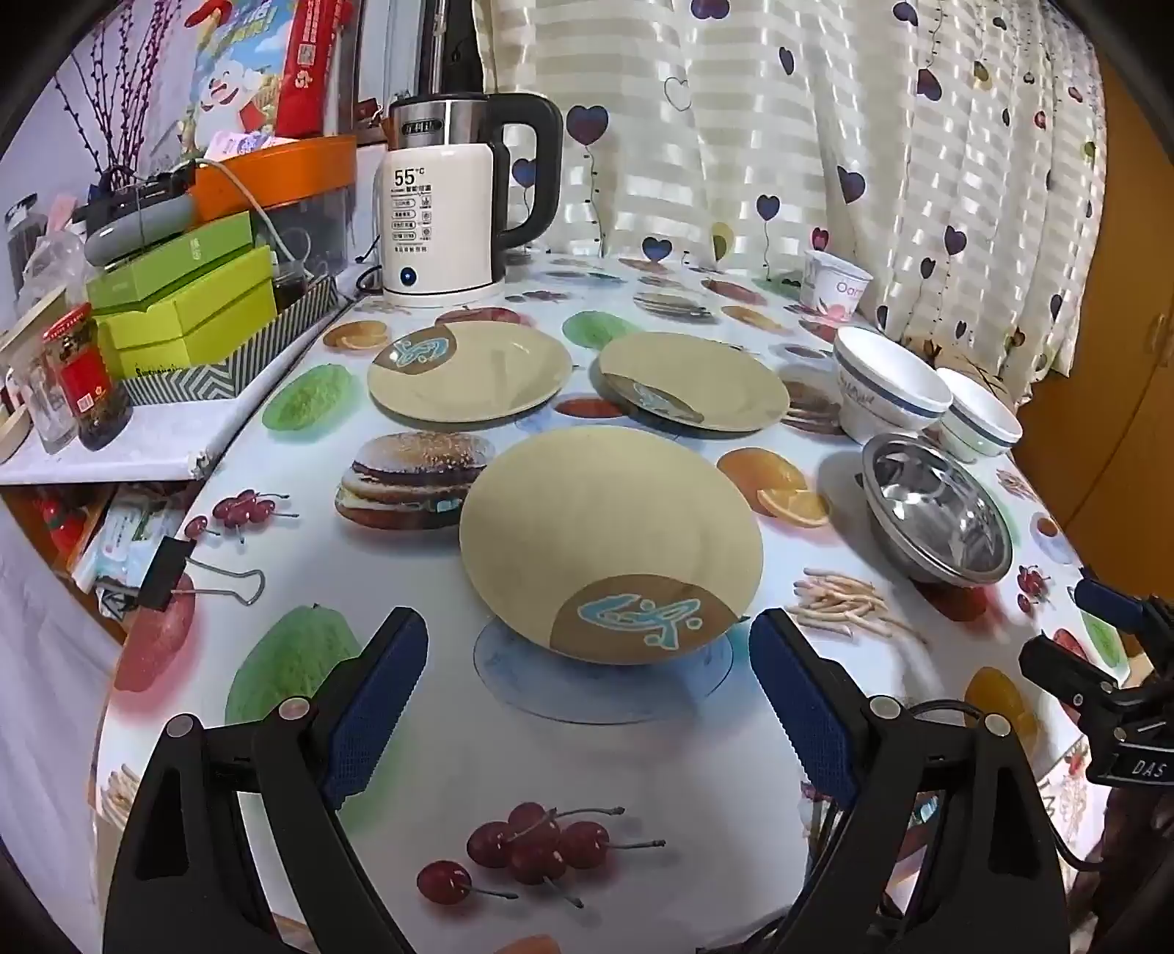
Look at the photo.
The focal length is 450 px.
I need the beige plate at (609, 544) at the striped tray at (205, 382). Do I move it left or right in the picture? left
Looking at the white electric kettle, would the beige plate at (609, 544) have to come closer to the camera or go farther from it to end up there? farther
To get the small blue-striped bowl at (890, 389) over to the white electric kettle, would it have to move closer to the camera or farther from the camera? farther
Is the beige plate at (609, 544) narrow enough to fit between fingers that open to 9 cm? no
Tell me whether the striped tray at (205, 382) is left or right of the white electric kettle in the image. left
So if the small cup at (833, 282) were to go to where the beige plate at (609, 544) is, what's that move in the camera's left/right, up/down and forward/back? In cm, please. 34.5 cm left; 32.5 cm down; 30.4 cm back
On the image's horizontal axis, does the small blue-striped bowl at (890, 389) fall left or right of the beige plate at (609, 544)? right
